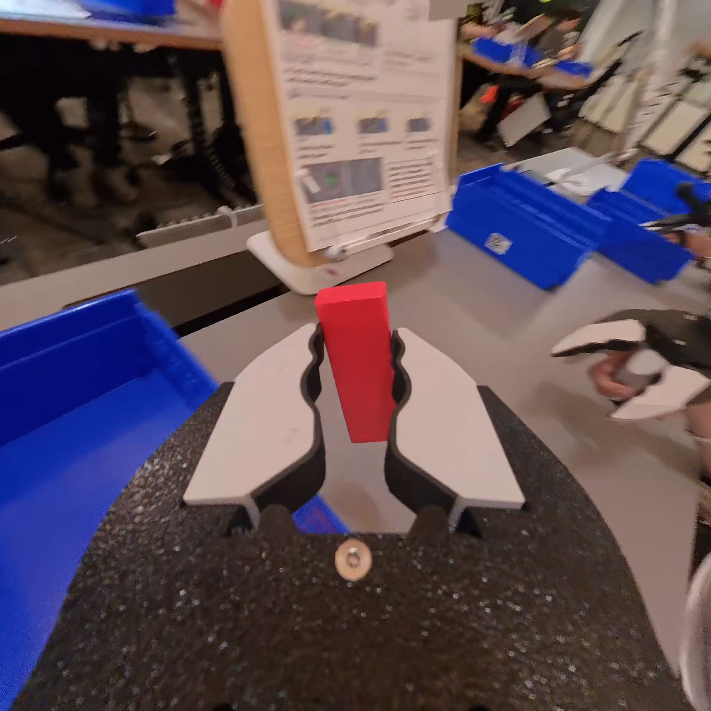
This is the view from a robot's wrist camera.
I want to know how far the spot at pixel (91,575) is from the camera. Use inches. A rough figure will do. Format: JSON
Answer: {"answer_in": 2}
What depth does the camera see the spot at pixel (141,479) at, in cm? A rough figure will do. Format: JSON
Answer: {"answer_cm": 7}
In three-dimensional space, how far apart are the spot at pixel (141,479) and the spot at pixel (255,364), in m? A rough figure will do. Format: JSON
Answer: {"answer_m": 0.05}
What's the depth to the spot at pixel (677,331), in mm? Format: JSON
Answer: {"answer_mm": 288}
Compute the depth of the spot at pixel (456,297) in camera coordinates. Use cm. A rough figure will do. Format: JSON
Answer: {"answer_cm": 53}
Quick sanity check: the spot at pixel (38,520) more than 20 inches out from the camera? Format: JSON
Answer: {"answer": false}
